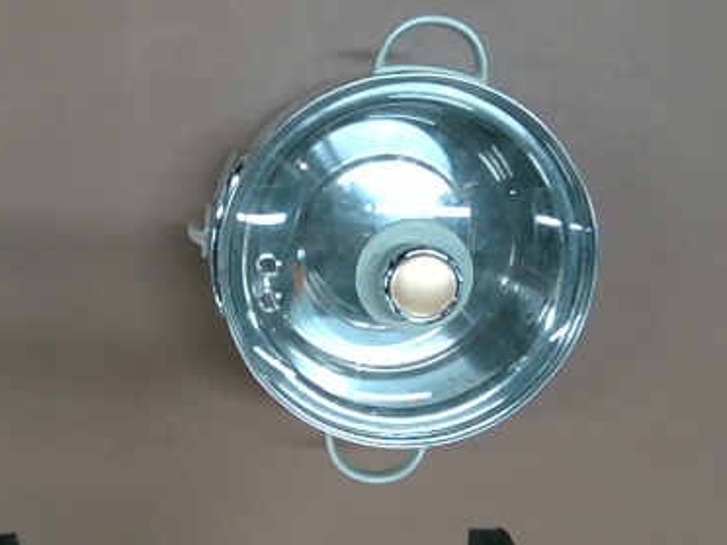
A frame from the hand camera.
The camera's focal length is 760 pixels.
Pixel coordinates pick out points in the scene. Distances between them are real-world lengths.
d(pixel [653, 127], pixel [129, 170]): 16.3 inches
camera range to pixel [653, 127]: 24.3 inches
camera range to pixel [301, 172]: 21.3 inches
pixel [129, 170] z-depth: 22.7 inches
point-to-point distance pixel [641, 354]–pixel [208, 422]: 14.4 inches
viewer distance to pixel [665, 174]: 24.6 inches
pixel [641, 354] distance to camera: 25.6 inches
